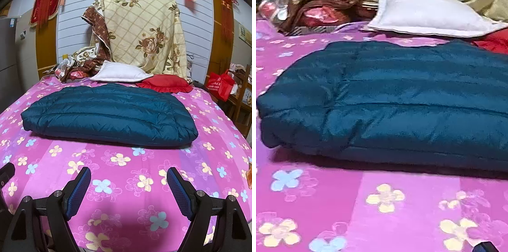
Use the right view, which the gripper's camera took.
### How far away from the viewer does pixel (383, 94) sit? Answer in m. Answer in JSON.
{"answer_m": 0.328}

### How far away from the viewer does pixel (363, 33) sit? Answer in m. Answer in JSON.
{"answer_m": 0.869}

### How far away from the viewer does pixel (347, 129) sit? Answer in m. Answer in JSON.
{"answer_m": 0.303}

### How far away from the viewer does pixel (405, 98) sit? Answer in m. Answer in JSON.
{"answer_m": 0.323}

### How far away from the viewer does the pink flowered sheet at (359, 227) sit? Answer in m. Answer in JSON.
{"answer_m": 0.264}

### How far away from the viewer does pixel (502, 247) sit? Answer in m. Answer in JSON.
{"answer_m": 0.242}

